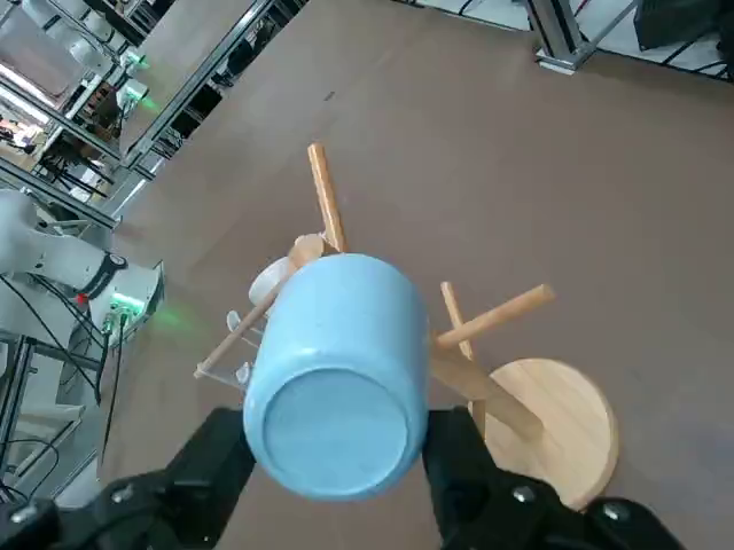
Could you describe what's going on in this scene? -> A black gripper is holding a light blue cup above a brown table, in front of a wooden stand with pegs and a round base. Another white robot arm with a glowing green light is at the left, and metal frames and cables surround the workspace.
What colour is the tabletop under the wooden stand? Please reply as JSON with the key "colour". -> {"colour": "brown"}
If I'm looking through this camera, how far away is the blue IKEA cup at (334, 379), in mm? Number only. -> 117
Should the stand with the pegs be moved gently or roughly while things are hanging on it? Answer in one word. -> Gently
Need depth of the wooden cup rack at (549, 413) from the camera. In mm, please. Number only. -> 427
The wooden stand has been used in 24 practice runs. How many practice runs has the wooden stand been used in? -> 24 practice runs
